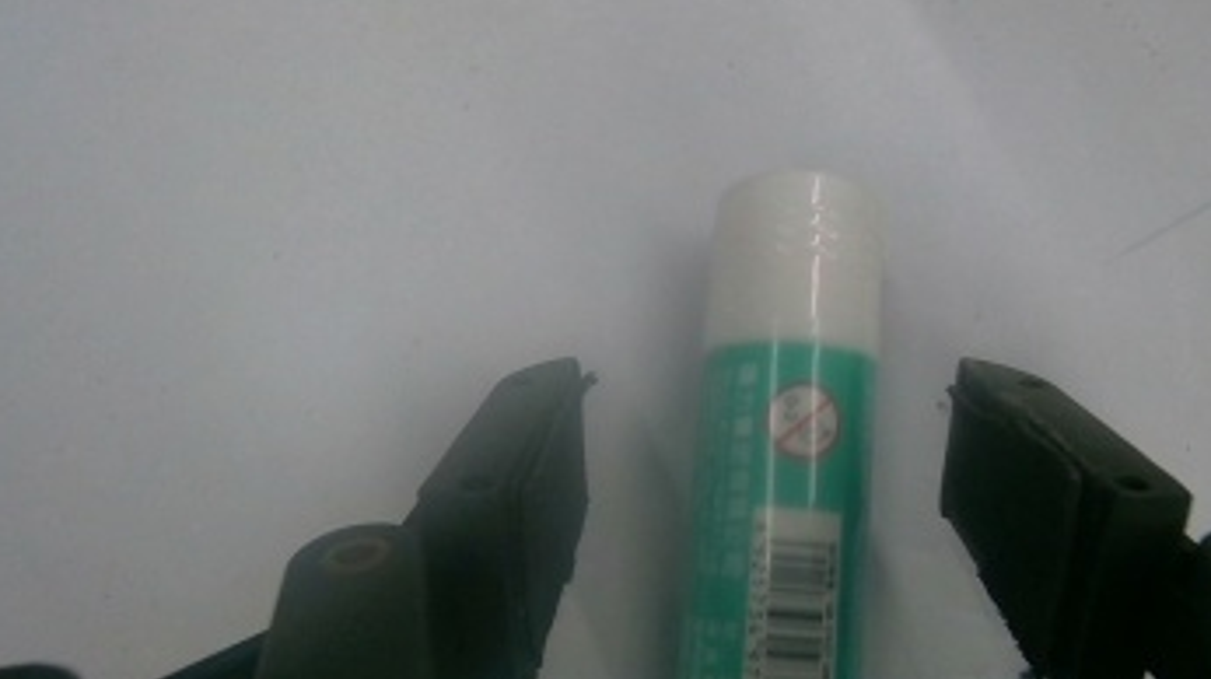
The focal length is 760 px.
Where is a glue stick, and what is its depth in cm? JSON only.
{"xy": [771, 631], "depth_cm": 9.3}
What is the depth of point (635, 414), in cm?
12.2
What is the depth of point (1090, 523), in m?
0.072
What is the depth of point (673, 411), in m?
0.122
